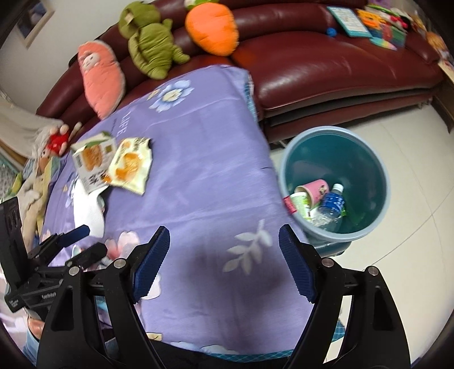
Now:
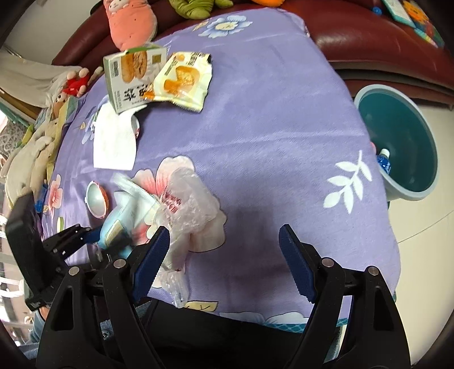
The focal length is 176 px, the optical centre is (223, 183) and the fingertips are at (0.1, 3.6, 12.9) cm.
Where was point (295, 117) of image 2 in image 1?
[206, 197]
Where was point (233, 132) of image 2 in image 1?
[164, 213]
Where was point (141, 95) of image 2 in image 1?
[102, 178]
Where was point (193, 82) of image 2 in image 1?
[137, 168]
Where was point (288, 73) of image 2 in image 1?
[207, 151]
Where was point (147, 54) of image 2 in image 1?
[100, 146]
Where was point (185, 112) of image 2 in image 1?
[133, 194]
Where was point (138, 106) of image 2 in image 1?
[101, 187]
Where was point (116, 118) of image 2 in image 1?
[87, 197]
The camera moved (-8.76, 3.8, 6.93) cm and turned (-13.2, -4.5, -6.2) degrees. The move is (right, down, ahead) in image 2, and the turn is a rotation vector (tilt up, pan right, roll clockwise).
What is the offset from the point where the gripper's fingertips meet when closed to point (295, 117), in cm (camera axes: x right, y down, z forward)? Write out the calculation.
In image 1: (206, 197)
Lens distortion: too large to triangulate
Depth by eye ≈ 18.2 cm
Right of the camera ≈ 8.4 cm
Down from the camera ≈ -7.6 cm
From the fingertips = (right, down, depth) - fingertips = (8.4, -7.6, 18.2) - (0.1, 3.6, 12.9) = (8.3, -11.2, 5.3) cm
Would the fingertips close on that exact spot? no
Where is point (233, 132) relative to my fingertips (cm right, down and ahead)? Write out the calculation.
In image 1: (164, 213)
Lens distortion: too large to triangulate
Depth by eye ≈ 20.3 cm
Right of the camera = (x - centre x) · depth / focal length = (233 - 223) · 20.3 / 176 = 1.2 cm
Down from the camera = (y - centre y) · depth / focal length = (132 - 183) · 20.3 / 176 = -5.9 cm
From the fingertips = (right, down, depth) - fingertips = (1.2, -5.9, 20.3) - (0.1, 3.6, 12.9) = (1.1, -9.5, 7.4) cm
Would the fingertips close on that exact spot? no
